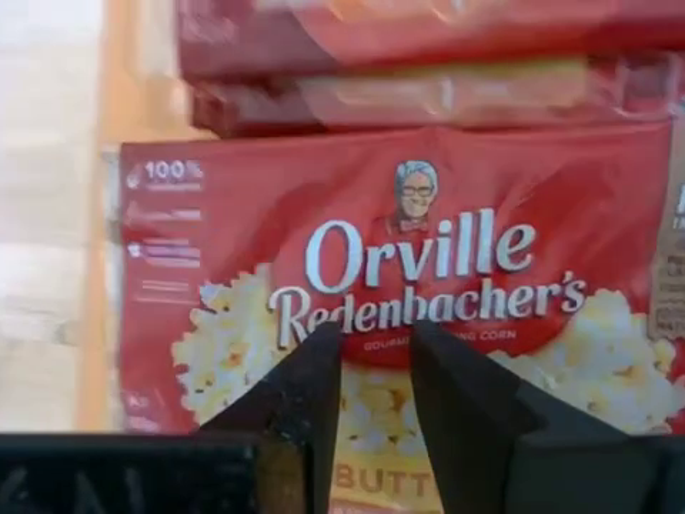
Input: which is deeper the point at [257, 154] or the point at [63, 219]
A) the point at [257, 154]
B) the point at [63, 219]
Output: B
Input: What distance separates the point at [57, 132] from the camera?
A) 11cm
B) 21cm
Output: B
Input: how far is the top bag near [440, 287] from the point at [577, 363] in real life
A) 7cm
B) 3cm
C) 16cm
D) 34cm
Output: B
